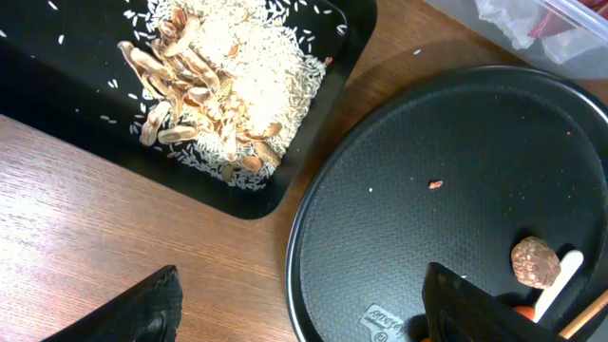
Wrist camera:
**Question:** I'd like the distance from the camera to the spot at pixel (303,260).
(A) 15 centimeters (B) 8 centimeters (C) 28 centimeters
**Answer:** C

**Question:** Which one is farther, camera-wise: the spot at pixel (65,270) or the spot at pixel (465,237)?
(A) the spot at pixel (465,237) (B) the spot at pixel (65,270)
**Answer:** A

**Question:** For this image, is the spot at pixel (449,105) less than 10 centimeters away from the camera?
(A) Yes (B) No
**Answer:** B

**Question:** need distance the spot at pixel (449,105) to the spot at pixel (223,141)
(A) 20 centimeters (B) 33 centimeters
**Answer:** A

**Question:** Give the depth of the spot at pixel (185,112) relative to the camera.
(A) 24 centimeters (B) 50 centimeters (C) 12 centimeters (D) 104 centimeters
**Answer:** A

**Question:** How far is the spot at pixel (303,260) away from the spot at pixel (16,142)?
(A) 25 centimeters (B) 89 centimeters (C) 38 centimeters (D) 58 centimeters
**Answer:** A

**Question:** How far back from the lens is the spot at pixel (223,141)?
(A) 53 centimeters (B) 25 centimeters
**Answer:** B

